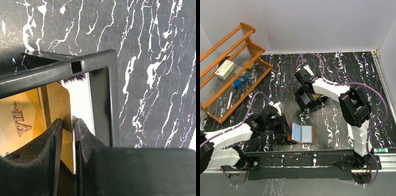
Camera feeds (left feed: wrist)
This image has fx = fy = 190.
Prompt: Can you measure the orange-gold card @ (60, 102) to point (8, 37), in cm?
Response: 7.3 centimetres

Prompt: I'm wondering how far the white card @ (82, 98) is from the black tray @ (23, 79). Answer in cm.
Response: 5.6 centimetres

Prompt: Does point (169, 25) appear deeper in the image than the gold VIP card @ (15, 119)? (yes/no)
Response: yes

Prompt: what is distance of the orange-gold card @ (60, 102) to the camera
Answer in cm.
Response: 14.4 centimetres

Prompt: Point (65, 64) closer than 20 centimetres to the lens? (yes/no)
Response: yes

